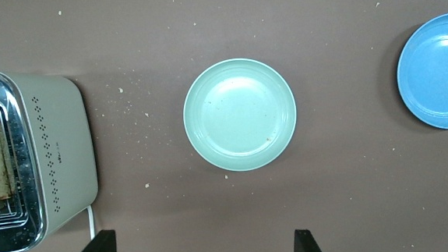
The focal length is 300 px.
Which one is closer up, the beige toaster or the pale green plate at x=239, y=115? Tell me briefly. The beige toaster is in front.
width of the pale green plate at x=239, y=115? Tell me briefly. Looks like 19.8 cm.
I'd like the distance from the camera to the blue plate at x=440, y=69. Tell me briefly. 52.2 cm or so.
